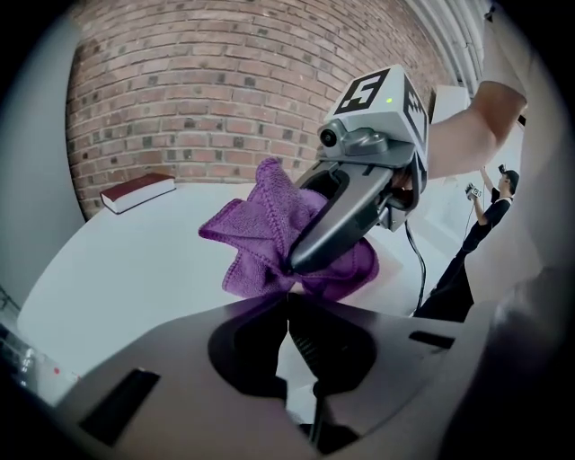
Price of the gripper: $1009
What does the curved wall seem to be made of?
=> The wall seems to be made of bricks.
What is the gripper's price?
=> The gripper's price is $1009.
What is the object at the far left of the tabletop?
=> It is a book with a dark red cover.
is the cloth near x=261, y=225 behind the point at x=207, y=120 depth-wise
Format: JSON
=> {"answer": false}
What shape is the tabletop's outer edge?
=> The tabletop's outer edge looks rounded.
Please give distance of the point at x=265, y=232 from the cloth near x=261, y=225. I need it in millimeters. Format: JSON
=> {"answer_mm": 6}
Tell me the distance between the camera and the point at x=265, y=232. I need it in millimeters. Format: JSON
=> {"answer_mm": 104}
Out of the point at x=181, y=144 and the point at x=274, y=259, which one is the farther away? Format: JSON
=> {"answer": "point at x=181, y=144"}
